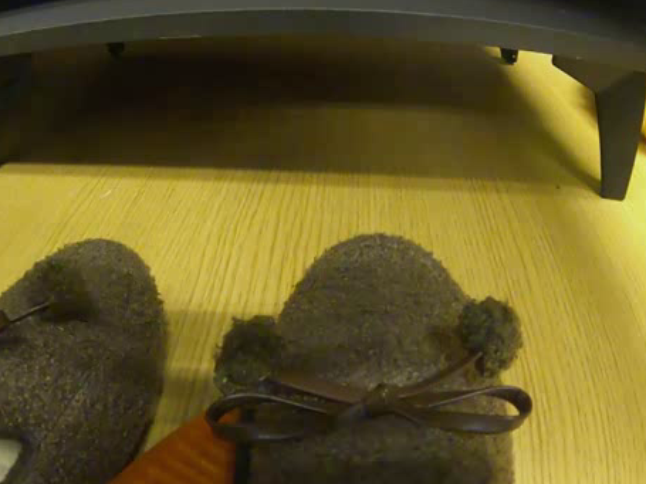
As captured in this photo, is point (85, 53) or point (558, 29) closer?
point (558, 29)

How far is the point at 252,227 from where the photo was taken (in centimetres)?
25.4

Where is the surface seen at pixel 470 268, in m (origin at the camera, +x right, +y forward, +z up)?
(0.079, 0.231, -0.017)

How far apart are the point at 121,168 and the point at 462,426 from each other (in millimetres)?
286

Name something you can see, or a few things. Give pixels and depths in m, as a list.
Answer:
- thin leather bow (367, 409): 0.110 m
- grey shoe cabinet (296, 12): 0.180 m

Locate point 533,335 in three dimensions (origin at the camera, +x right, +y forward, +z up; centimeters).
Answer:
(10.2, 19.8, -5.3)

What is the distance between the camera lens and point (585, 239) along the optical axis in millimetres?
246

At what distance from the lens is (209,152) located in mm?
308

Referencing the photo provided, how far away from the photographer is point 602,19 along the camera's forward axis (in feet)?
0.68

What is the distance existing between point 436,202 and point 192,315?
0.529 ft

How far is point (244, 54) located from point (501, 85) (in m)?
0.27

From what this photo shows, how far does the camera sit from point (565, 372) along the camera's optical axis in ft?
0.60

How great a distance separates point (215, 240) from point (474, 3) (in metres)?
0.21

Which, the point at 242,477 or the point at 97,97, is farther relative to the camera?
the point at 97,97

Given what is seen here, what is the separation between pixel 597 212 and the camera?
0.26m

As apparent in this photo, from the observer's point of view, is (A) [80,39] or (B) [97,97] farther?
(B) [97,97]

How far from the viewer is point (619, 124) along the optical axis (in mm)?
238

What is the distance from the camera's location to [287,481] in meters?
0.09
